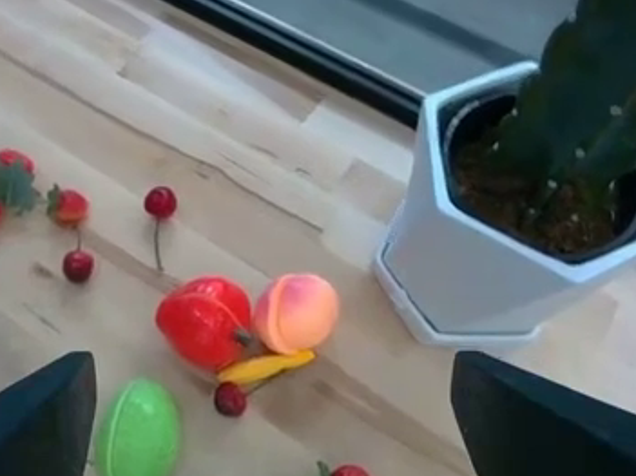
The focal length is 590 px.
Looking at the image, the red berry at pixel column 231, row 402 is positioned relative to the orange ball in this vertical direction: down.
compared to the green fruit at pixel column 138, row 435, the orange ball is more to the right in this shot.
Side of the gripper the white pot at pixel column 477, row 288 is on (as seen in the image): right
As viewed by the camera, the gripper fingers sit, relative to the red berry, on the right.
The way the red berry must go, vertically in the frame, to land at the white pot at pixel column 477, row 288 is up.
